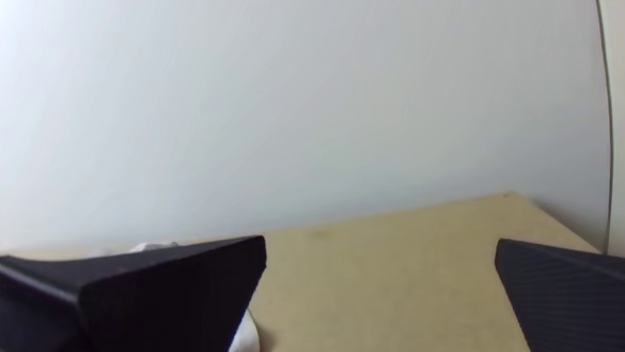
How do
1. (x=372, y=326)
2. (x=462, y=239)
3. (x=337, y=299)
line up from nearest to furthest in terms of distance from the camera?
(x=372, y=326) < (x=337, y=299) < (x=462, y=239)

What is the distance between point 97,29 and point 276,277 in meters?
0.537

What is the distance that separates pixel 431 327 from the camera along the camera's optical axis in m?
0.279

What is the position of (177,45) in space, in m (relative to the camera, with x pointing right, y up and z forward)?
(-0.230, 0.208, 0.554)

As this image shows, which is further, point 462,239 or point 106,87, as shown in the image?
point 106,87

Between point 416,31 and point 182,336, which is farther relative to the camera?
point 416,31

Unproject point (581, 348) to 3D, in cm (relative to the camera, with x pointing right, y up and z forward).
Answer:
(5.2, -3.7, 5.4)

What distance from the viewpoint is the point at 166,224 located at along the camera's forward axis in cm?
63.3

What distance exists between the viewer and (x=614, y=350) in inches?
1.72

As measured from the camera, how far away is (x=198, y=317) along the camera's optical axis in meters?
0.075

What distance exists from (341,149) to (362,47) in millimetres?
162

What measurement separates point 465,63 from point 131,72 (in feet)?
1.842

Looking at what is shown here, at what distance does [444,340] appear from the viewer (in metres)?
0.259

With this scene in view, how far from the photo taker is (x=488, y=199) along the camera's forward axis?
51.7 cm

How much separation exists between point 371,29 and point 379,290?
37.9 cm

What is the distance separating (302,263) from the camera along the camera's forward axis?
44.9cm

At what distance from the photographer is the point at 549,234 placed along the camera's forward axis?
36.2 cm

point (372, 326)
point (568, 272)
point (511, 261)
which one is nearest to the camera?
point (568, 272)

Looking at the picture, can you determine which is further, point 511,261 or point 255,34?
point 255,34

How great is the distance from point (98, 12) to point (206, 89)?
0.915ft

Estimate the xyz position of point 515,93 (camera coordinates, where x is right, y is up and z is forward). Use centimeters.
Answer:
(33.0, 13.5, 52.7)

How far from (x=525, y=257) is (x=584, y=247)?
1.050 ft

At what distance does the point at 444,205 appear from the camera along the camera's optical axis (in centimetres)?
53.4
